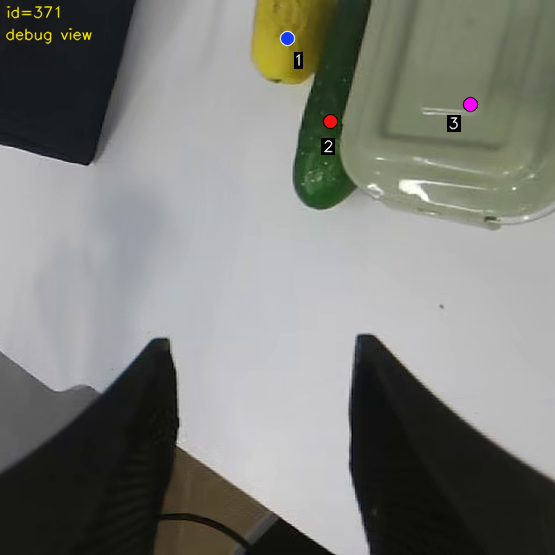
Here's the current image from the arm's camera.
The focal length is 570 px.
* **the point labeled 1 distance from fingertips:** 23.8 centimetres
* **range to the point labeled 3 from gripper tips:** 15.1 centimetres
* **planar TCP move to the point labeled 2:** 4.0 centimetres to the right, 1.6 centimetres up
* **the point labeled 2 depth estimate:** 28.9 centimetres
